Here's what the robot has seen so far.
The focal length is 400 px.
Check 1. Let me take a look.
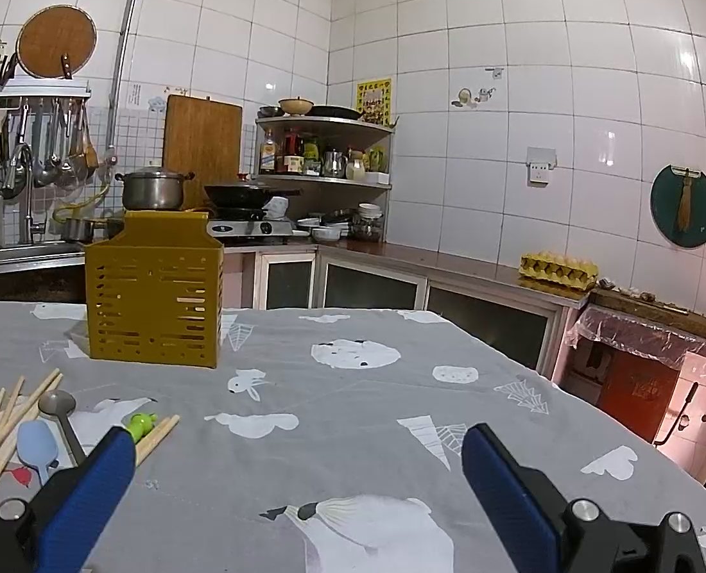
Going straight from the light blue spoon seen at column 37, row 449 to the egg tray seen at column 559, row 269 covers 5.1 feet.
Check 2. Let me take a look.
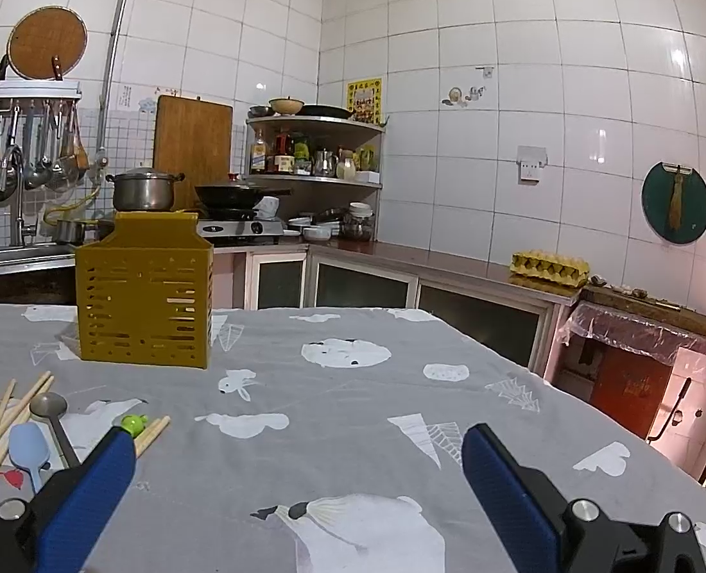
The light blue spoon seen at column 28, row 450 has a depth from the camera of 0.6 feet.
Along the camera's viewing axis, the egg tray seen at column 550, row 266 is 4.5 feet out.
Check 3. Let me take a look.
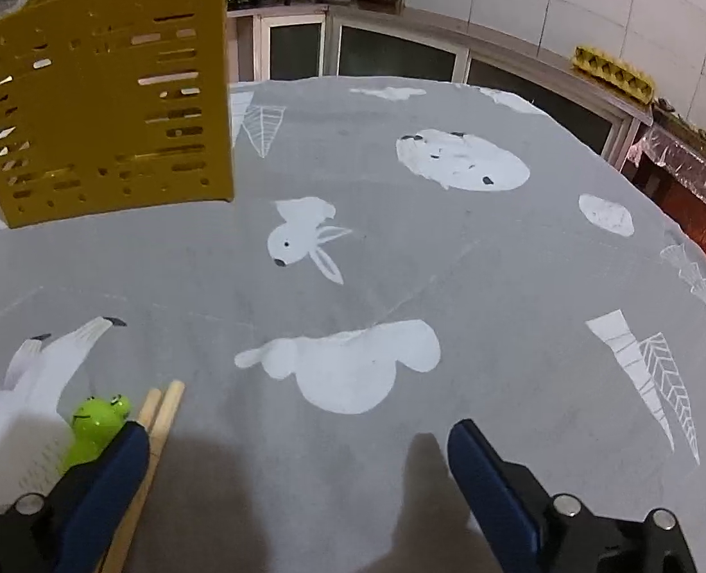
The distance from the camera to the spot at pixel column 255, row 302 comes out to 0.5 feet.
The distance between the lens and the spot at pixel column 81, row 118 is 0.5 feet.
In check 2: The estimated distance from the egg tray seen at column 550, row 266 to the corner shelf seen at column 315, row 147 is 4.7 feet.
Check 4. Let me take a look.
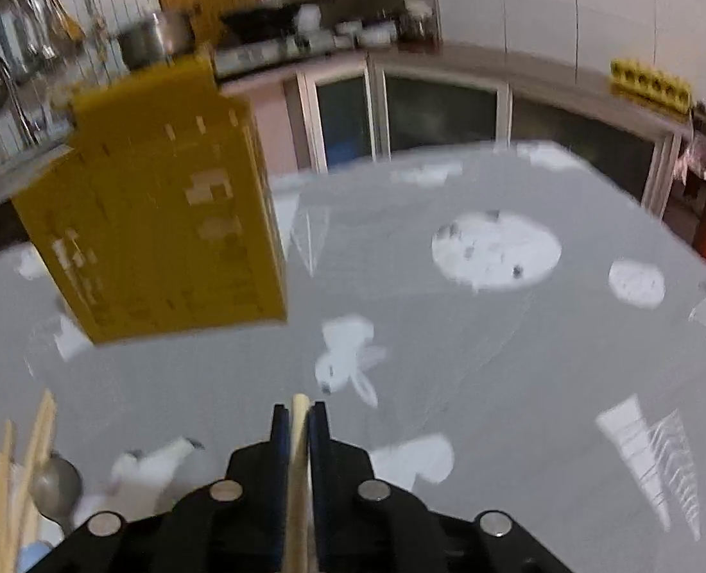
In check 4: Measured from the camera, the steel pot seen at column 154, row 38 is 3.0 feet away.
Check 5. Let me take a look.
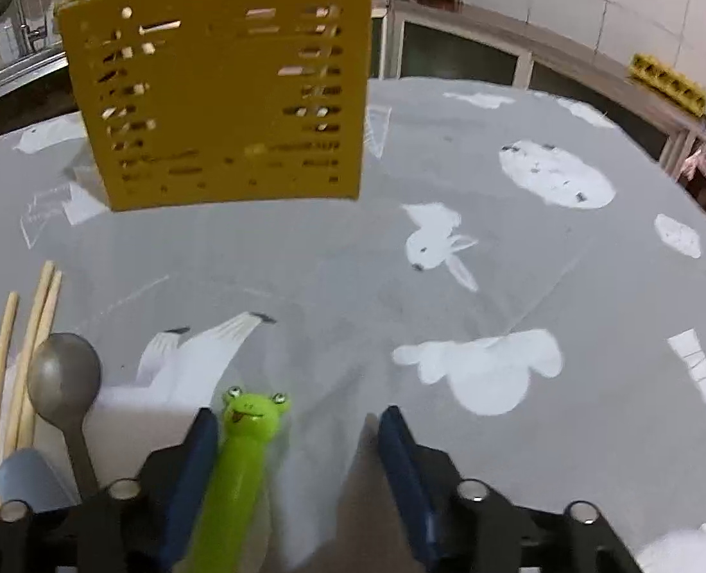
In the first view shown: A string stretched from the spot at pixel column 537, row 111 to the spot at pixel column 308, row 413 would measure 5.9 feet.
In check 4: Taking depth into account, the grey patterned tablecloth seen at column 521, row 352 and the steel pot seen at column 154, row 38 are 4.1 feet apart.
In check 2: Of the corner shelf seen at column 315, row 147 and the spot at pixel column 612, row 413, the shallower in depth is the spot at pixel column 612, row 413.
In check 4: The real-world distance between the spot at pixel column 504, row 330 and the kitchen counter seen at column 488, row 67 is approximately 3.5 feet.
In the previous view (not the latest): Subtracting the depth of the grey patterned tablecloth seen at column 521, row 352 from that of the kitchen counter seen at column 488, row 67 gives 2.5 feet.
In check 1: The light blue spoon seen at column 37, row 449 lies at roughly 0.6 feet from the camera.
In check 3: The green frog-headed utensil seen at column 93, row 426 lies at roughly 0.3 feet from the camera.
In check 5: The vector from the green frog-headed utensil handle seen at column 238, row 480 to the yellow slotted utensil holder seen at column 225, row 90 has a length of 0.6 feet.
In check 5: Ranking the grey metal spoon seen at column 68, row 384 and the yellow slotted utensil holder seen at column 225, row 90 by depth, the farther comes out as the yellow slotted utensil holder.
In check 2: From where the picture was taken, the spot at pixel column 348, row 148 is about 7.2 feet away.
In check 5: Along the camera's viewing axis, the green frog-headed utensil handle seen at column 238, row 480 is 0.3 feet out.
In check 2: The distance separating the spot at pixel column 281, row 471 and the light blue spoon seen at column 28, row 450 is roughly 0.6 feet.
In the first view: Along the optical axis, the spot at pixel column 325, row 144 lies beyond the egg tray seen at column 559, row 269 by 2.7 feet.
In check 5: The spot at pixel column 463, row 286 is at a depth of 0.6 feet.
